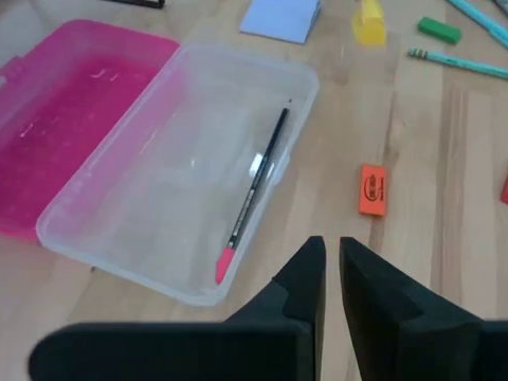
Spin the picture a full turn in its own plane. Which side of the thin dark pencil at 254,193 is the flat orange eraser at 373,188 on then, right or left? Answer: Right.
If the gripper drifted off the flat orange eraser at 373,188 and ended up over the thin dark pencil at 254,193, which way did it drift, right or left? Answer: Left.
